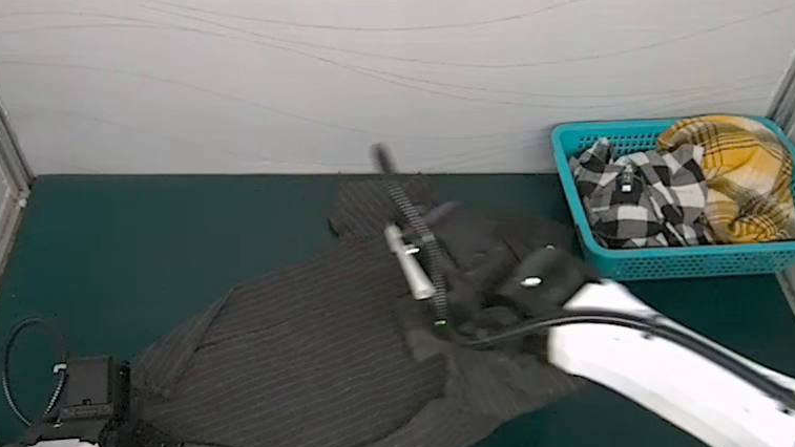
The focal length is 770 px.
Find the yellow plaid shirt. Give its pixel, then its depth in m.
(755, 198), 1.088 m
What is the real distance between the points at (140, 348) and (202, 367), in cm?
9.0
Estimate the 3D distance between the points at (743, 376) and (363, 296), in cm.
64.4
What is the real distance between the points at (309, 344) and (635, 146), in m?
0.598
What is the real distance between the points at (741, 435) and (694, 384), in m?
0.042
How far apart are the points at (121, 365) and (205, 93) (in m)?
0.510
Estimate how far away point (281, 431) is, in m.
0.951
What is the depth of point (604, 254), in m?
1.039
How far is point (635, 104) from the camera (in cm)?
119.9
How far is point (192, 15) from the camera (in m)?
1.055
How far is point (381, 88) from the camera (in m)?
1.152
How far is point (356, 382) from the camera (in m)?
0.990
